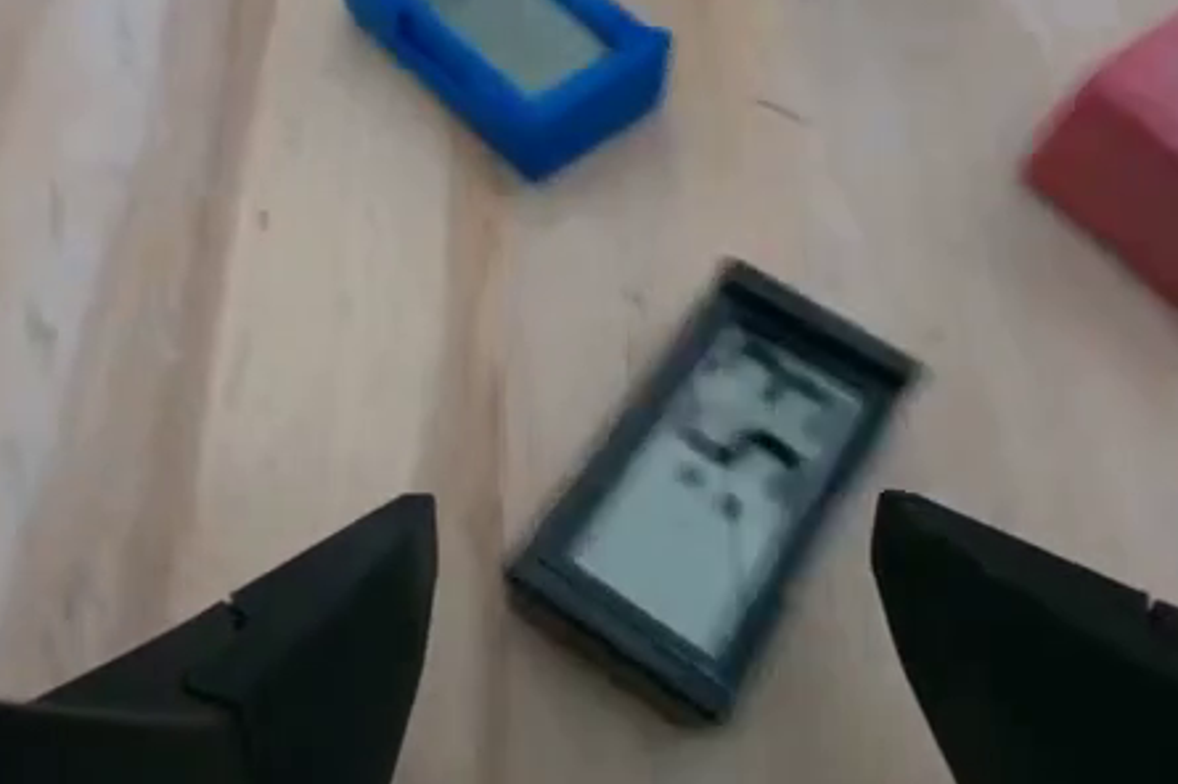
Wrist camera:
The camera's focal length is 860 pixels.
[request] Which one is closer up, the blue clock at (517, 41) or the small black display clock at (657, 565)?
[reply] the small black display clock
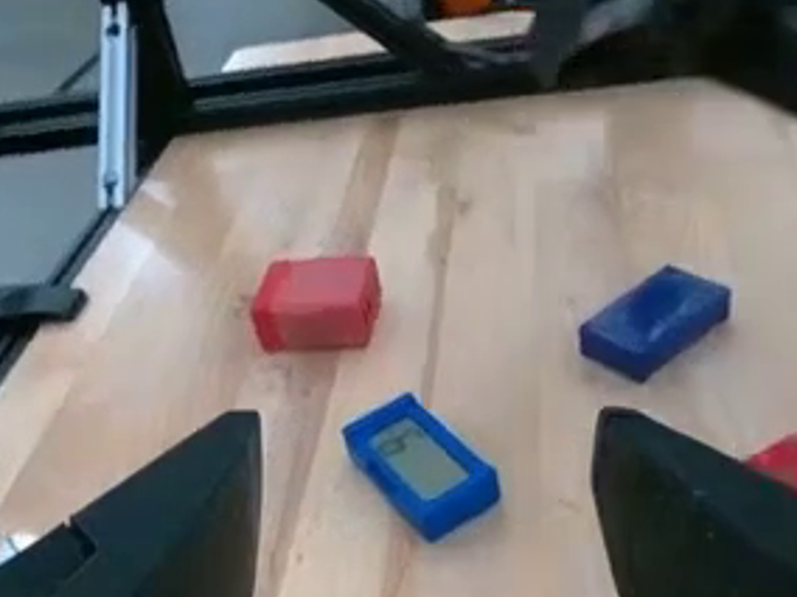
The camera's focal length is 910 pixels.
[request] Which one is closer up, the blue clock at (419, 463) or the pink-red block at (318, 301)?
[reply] the blue clock
